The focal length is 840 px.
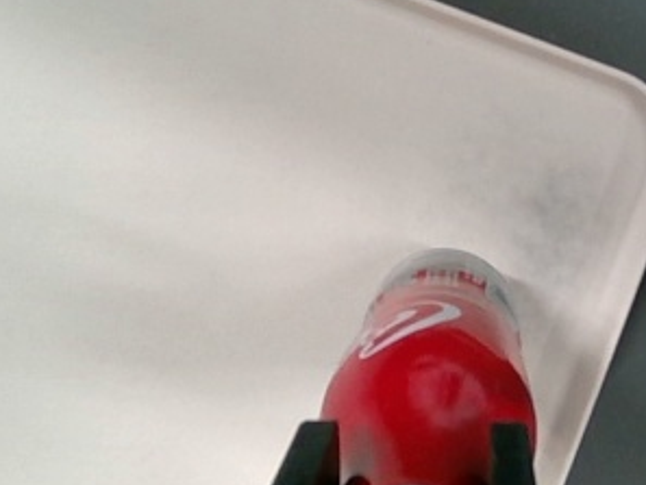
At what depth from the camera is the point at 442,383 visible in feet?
0.51

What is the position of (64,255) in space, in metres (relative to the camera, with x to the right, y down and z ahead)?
(-0.101, 0.004, 0.355)

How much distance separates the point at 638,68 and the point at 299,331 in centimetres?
17.2

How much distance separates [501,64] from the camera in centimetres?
32.6

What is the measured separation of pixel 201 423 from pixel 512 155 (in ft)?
0.54

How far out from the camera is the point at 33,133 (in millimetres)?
353

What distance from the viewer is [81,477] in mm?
360

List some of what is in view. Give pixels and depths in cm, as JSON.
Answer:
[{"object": "tray", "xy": [77, 203], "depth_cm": 35.3}, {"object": "coke bottle", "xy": [425, 451], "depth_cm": 14.1}]

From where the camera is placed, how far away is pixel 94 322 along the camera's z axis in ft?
1.17

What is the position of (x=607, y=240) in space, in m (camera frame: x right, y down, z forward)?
(0.114, -0.001, 0.324)

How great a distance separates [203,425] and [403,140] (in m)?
0.14

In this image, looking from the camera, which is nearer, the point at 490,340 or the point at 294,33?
the point at 490,340

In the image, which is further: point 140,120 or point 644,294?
point 140,120

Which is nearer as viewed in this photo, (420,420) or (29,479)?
(420,420)

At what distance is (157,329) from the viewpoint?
1.154ft

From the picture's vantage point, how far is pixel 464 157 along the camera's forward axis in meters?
0.33

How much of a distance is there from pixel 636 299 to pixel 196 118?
19.0 centimetres

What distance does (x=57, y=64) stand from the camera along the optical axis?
1.149ft
